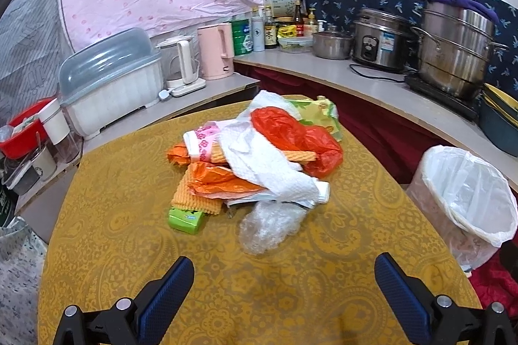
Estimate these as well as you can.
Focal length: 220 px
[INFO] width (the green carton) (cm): 3
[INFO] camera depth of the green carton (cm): 27
